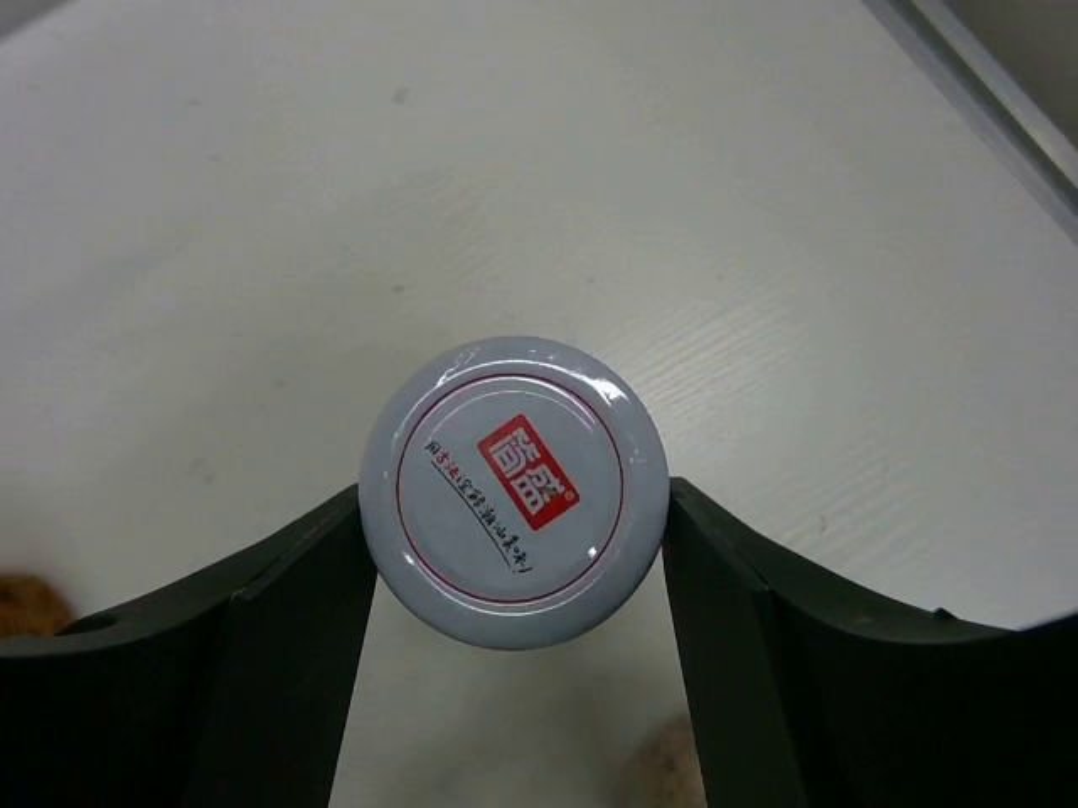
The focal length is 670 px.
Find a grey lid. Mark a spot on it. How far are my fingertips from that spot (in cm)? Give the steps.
Where the fingertips would meet: pixel (519, 495), depth ≈ 14.9 cm
Grey lid: pixel (514, 483), depth ≈ 12.6 cm
Forward = object depth - fingertip depth = 12.6 - 14.9 = -2.3 cm
Right of the fingertips ≈ 0.0 cm
Down from the fingertips ≈ -0.5 cm
Total distance = √(forward² + right² + down²) = √((-2.3)² + 0.0² + (-0.5)²) = 2.4 cm
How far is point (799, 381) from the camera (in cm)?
24.4
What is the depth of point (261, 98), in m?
0.29
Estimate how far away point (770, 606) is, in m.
0.08
